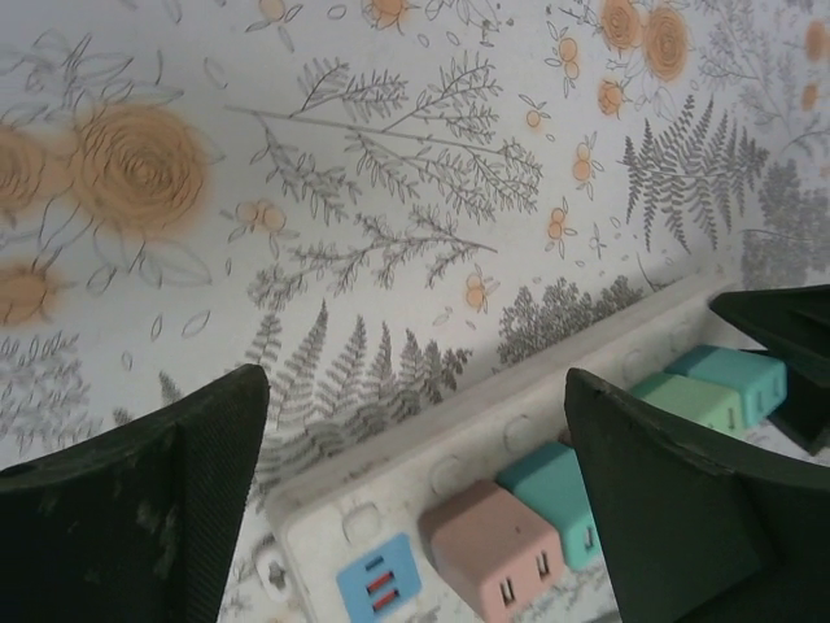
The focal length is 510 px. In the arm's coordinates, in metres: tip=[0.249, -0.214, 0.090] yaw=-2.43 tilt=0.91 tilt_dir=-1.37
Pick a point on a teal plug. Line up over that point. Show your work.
Teal plug: pixel (754, 375)
Where the gripper would land: (317, 339)
Error right in the picture ≈ 0.212 m
Error up in the picture ≈ -0.027 m
Picture right, in the arm's axes = (cos(yaw), sin(yaw)) = (cos(-2.43), sin(-2.43)) = (-0.757, -0.653)
Picture up, in the arm's axes = (-sin(yaw), cos(yaw)) = (0.653, -0.757)
Move = error right × picture right + error up × picture up = 0.212 × (-0.757, -0.653) + (-0.027) × (0.653, -0.757) = (-0.178, -0.118) m
New position = tip + move = (0.249, -0.214) + (-0.178, -0.118) = (0.071, -0.332) m
Length of the move = √((-0.178)² + (-0.118)²) = 0.214 m
Already lined up (within 0.02 m)? 0.214 ≥ 0.02, so no
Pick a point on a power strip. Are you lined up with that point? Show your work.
Power strip: pixel (367, 496)
Where the gripper would land: (317, 339)
Error right in the picture ≈ 0.008 m
Error up in the picture ≈ -0.060 m
Picture right, in the arm's axes = (cos(yaw), sin(yaw)) = (cos(-2.43), sin(-2.43)) = (-0.757, -0.653)
Picture up, in the arm's axes = (-sin(yaw), cos(yaw)) = (0.653, -0.757)
Move = error right × picture right + error up × picture up = 0.008 × (-0.757, -0.653) + (-0.060) × (0.653, -0.757) = (-0.045, 0.040) m
New position = tip + move = (0.249, -0.214) + (-0.045, 0.040) = (0.204, -0.174) m
Length of the move = √((-0.045)² + 0.040²) = 0.060 m
Lined up (within 0.02 m)? 0.060 ≥ 0.02, so no
